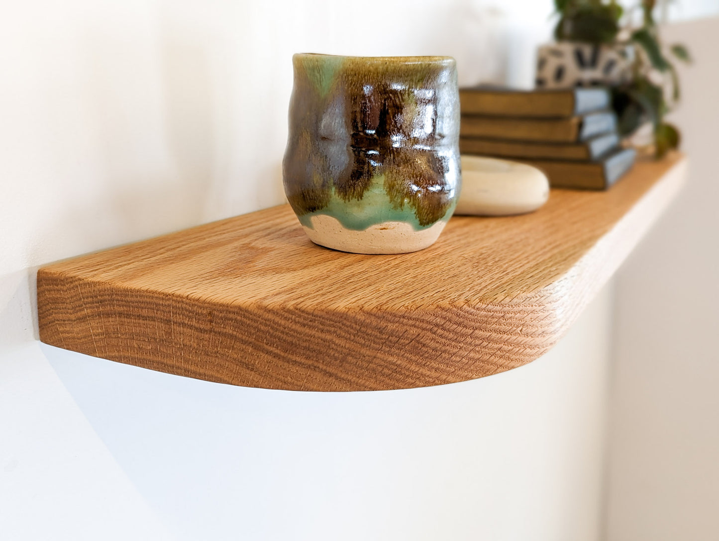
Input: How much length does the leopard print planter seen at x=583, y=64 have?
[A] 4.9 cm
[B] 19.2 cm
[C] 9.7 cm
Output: C
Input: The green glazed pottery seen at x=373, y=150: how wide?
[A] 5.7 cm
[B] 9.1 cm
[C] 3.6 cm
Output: B
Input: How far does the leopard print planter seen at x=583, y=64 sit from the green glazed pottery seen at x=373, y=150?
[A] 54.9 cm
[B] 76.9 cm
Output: A
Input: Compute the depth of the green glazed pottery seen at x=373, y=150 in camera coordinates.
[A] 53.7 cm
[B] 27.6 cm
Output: A
